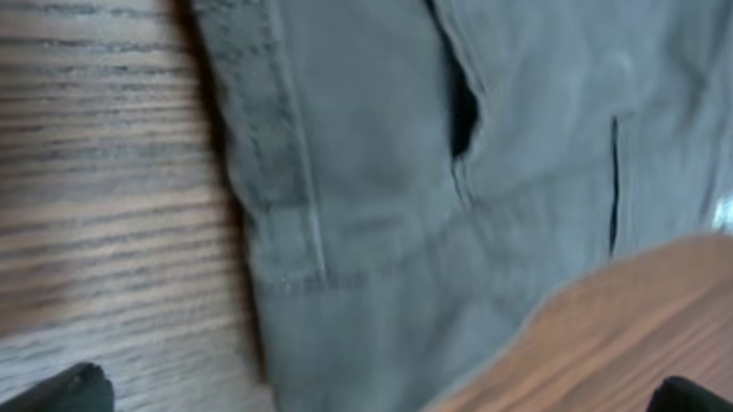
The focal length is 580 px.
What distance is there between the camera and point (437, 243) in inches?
6.47

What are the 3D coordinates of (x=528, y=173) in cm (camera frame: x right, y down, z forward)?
(5.1, -1.0, 18.0)

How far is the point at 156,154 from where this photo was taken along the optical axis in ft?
0.390

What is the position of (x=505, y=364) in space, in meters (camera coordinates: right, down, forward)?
(0.047, 0.053, 0.194)

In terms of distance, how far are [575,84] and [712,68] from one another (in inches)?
3.27

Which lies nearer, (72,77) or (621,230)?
(72,77)

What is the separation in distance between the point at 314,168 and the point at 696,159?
7.02 inches

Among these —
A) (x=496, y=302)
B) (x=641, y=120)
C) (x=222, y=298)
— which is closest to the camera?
(x=222, y=298)

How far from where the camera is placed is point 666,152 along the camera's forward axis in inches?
8.66

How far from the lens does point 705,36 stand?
0.218 metres

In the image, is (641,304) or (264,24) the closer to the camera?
(264,24)

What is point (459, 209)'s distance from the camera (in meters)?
0.167

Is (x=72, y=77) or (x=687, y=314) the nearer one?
(x=72, y=77)

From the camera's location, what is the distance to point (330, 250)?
14.2 centimetres

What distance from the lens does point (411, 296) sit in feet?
0.530

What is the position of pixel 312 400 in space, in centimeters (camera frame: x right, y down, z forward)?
(-1.3, 4.9, 14.9)

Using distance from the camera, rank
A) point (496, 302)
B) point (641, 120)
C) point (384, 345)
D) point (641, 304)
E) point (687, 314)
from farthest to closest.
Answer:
1. point (687, 314)
2. point (641, 304)
3. point (641, 120)
4. point (496, 302)
5. point (384, 345)

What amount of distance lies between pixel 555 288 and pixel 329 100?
0.367ft

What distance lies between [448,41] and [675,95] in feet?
0.376

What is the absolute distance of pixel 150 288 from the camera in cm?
12.4

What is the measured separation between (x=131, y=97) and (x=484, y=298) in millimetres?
117

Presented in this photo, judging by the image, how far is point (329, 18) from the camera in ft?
0.432
